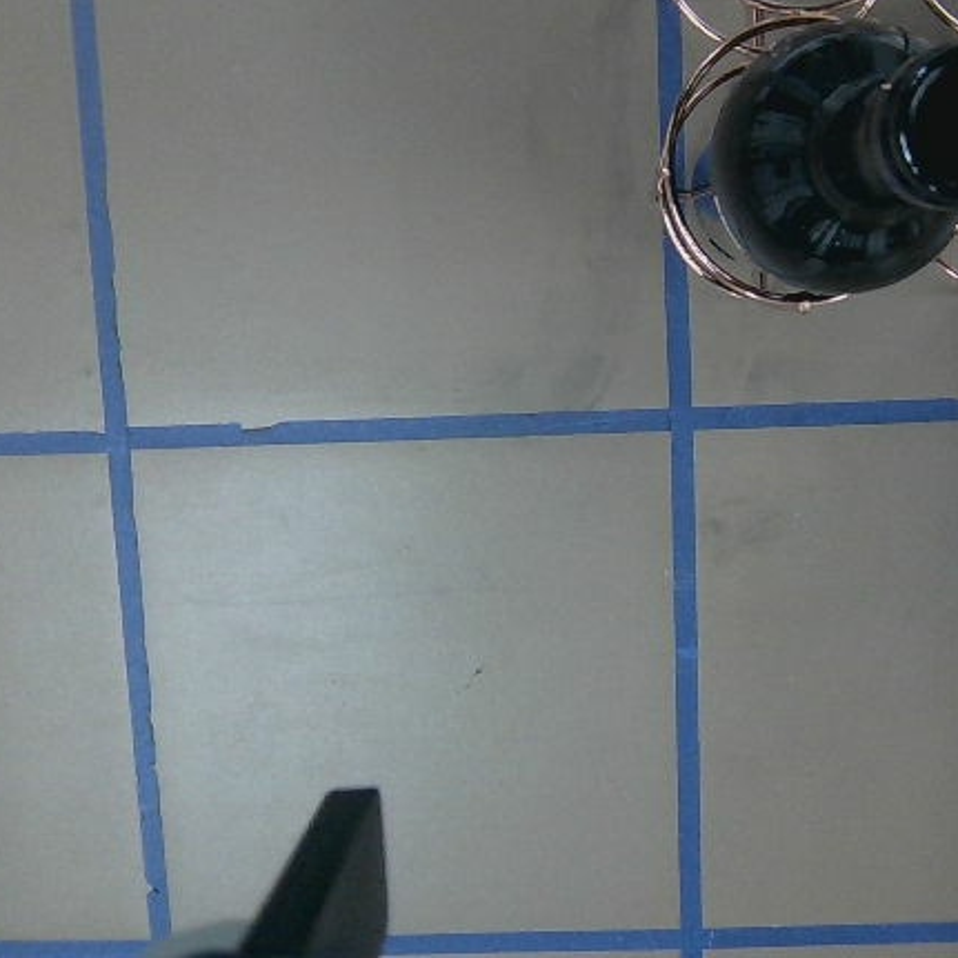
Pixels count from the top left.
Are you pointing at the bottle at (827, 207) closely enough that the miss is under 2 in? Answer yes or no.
No
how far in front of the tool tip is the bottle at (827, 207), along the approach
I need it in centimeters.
9.9 cm
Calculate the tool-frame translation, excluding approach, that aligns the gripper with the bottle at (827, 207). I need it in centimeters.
Right: 4.0 cm, up: 10.3 cm
